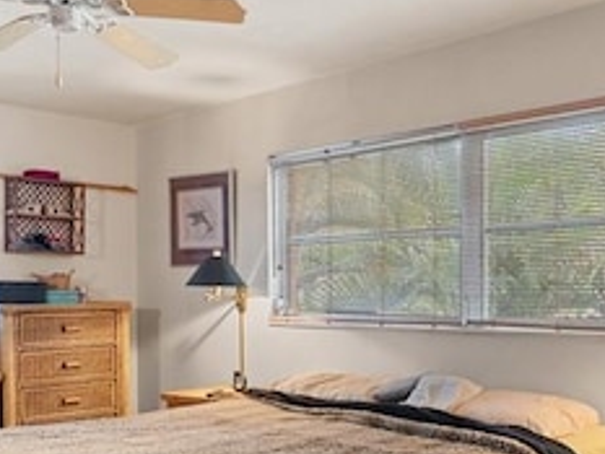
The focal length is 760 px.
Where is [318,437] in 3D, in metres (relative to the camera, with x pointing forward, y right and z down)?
(2.70, 0.06, 0.77)

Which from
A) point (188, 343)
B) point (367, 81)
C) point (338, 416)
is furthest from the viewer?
point (188, 343)

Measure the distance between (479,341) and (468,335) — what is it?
63 mm

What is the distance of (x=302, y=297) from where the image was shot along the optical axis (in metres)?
4.29

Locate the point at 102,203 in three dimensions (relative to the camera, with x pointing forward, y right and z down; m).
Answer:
(5.37, -1.32, -0.13)

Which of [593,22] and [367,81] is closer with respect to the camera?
[593,22]

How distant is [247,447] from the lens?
258cm

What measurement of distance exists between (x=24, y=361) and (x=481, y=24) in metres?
3.09

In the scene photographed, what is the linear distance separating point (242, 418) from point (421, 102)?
68.2 inches

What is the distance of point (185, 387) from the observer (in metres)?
4.94

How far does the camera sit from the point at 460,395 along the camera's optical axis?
3.02 metres

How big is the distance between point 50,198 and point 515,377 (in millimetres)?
3256

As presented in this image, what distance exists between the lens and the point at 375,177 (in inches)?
155

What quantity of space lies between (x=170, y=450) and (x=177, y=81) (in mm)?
2428

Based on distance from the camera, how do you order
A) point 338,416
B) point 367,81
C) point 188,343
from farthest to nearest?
point 188,343 > point 367,81 > point 338,416

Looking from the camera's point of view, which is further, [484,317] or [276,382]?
[276,382]

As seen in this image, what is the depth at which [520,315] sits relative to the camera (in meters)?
3.24

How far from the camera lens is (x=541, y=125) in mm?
3238

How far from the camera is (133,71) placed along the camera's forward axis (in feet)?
13.7

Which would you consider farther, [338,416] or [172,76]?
[172,76]

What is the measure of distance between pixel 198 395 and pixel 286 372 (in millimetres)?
545

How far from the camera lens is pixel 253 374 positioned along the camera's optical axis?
14.7 ft

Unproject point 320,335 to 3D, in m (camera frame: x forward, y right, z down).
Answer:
(4.10, 0.11, 0.61)
